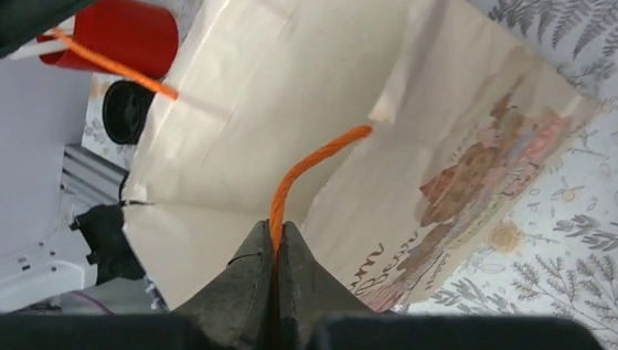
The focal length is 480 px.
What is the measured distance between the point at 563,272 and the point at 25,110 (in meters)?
0.759

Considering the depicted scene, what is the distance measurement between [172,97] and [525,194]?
318 mm

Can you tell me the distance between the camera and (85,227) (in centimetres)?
53.1

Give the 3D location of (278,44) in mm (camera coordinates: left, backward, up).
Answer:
(18, -279, 76)

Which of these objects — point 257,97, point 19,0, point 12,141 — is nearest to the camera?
point 19,0

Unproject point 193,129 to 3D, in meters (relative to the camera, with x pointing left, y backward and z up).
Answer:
(0.070, -0.287, 0.028)

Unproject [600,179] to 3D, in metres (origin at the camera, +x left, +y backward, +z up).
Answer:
(-0.236, -0.400, -0.003)

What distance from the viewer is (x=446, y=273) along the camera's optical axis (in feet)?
1.506

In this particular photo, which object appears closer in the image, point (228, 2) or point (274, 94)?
point (228, 2)

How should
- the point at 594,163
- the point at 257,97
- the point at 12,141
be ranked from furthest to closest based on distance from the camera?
the point at 12,141
the point at 594,163
the point at 257,97

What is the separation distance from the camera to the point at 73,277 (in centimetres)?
50.4

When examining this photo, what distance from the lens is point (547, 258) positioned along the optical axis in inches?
16.67

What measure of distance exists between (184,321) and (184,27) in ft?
2.181

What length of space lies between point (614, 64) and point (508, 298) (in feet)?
0.705

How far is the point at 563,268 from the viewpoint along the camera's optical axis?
0.417 meters

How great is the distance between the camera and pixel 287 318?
0.079 metres

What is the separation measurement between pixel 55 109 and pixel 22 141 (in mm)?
75

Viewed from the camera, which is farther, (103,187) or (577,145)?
(103,187)

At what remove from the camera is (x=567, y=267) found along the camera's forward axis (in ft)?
1.364

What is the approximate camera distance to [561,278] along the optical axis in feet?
1.374

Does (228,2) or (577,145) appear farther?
(577,145)

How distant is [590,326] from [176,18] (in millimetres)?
593

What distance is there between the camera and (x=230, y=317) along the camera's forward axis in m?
0.075
